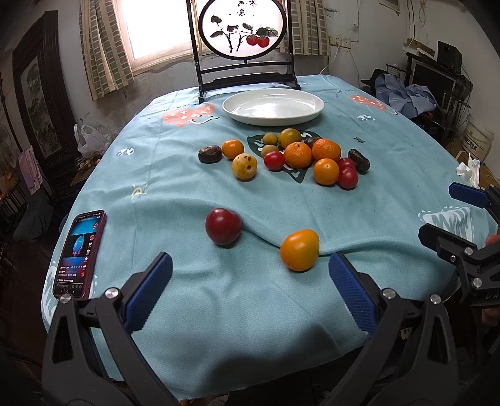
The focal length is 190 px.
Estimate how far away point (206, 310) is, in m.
0.15
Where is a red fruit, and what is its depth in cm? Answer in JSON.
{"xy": [222, 224], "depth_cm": 19.2}
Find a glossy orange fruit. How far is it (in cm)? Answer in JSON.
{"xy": [297, 152], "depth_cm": 27.8}
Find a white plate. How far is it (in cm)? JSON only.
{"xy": [273, 107], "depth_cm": 47.1}
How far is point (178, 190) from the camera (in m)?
0.28
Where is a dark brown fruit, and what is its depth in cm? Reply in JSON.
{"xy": [211, 154], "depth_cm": 31.1}
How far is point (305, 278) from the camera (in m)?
0.17
